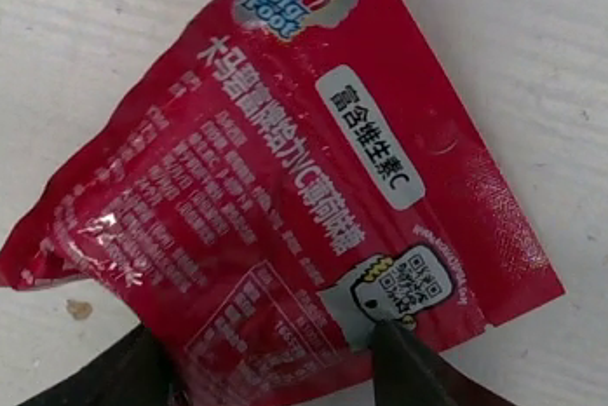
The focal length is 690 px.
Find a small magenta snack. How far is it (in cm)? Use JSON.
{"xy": [263, 211], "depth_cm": 12.0}
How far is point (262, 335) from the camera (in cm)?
12.8
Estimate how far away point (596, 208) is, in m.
0.136
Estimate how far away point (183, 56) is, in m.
0.116
